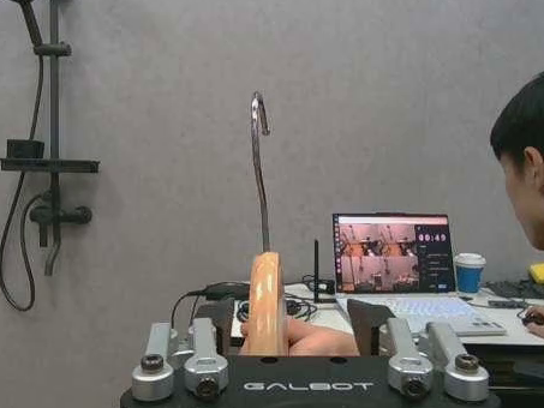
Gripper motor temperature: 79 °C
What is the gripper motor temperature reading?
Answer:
The gripper motor temperature is 79 °C.
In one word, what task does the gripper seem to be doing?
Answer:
Grasping
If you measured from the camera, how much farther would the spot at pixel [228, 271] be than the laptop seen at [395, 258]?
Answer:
Around 0.25 meters deeper.
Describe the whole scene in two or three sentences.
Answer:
A gripper is at the bottom of the view, with a wooden piece topped by a metal hook between its jaws and a hand just behind it. Beyond that is a desk with an open computer, a paper cup and some cables, and a person is partly visible at the right edge. A dark shower fixture is mounted on the grey wall at the left.
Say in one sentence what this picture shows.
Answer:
A gripper is in front of a wooden object with a curved metal hook, with a desk and a grey wall behind it.
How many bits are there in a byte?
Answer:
Eight bits
